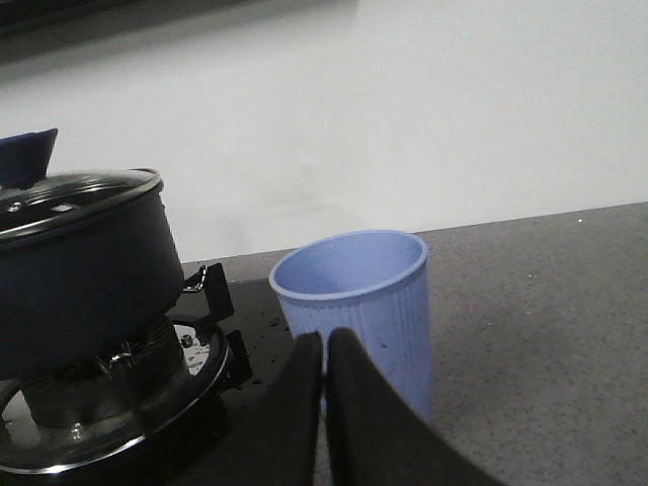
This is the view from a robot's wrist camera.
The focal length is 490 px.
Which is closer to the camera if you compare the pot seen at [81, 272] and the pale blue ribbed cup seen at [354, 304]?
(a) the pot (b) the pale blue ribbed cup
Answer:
(b) the pale blue ribbed cup
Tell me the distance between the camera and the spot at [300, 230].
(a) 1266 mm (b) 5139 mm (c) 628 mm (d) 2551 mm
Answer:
(c) 628 mm
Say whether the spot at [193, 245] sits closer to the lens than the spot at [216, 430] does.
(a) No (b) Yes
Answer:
(a) No
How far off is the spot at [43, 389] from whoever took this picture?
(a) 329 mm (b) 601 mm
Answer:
(a) 329 mm
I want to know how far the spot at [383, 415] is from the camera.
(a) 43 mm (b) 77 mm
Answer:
(b) 77 mm
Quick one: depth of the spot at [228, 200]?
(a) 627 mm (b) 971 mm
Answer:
(a) 627 mm
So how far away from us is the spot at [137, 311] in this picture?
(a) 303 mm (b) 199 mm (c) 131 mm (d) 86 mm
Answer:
(a) 303 mm
